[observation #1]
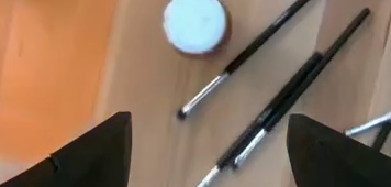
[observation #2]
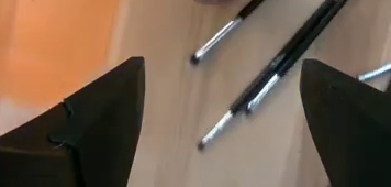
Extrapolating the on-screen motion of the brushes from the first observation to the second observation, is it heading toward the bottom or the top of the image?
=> the top
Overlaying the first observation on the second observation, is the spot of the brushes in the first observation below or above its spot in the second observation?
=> below
